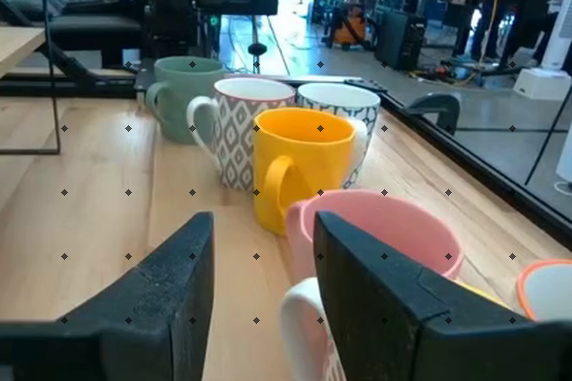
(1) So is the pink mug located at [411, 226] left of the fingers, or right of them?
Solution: Pretty sure it's right.
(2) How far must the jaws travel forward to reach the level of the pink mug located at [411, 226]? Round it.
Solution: 15 centimetres along the approach axis.
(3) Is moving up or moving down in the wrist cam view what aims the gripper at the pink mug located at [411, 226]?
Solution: Needs to go down.
